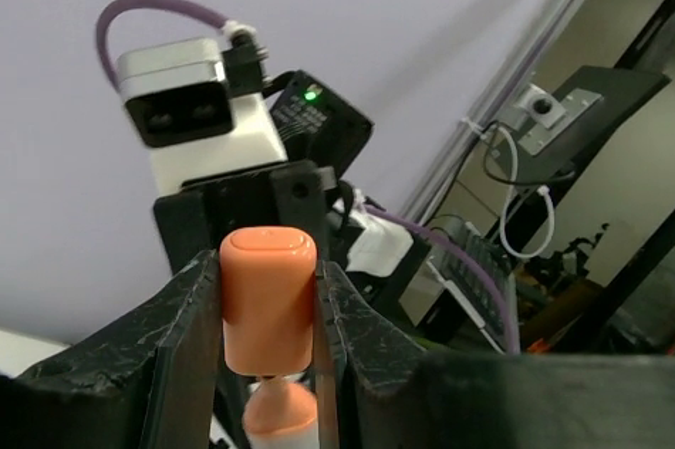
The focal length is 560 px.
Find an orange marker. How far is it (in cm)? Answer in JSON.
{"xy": [266, 262], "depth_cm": 13.2}
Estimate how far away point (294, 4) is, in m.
0.661
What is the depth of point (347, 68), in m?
0.712
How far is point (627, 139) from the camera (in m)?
3.742
